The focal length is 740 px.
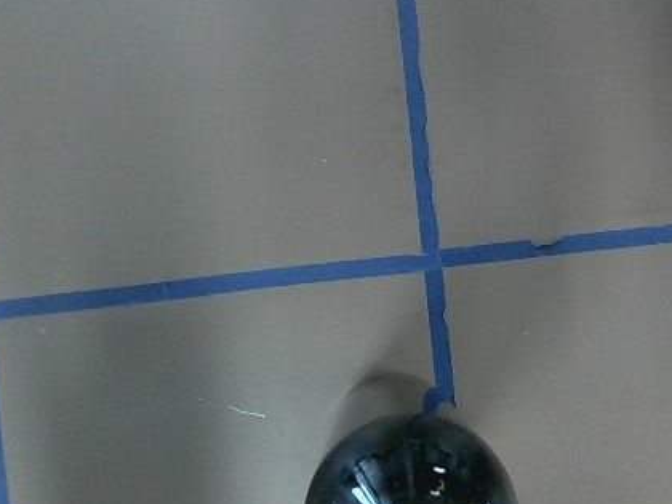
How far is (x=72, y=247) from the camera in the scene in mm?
406

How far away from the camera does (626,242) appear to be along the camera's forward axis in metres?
0.389

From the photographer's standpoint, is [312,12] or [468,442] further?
[312,12]

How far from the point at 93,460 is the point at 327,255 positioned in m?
0.165

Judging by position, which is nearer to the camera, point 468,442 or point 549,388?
point 468,442

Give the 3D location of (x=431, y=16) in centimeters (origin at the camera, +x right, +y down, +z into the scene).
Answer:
(5.1, -12.6, 40.0)

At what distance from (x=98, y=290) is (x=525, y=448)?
0.244 m

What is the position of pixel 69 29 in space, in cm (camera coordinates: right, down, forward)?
(-14.0, -11.7, 41.0)

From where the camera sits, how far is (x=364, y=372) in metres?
0.394

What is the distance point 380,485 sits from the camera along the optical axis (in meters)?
0.230

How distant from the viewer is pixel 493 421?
38.9 cm

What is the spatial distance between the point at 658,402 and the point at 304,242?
21.0cm

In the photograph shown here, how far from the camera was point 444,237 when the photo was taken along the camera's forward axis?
39.5 centimetres

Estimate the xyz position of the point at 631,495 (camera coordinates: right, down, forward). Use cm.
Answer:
(16.0, 13.2, 38.4)

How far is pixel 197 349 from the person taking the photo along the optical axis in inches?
15.74

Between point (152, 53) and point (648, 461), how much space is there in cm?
34.5

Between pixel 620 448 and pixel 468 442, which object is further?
pixel 620 448

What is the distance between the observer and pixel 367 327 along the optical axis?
39.5cm

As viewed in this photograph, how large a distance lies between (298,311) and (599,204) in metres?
0.172

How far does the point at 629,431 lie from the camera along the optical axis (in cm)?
38.5

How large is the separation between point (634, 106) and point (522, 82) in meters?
0.062
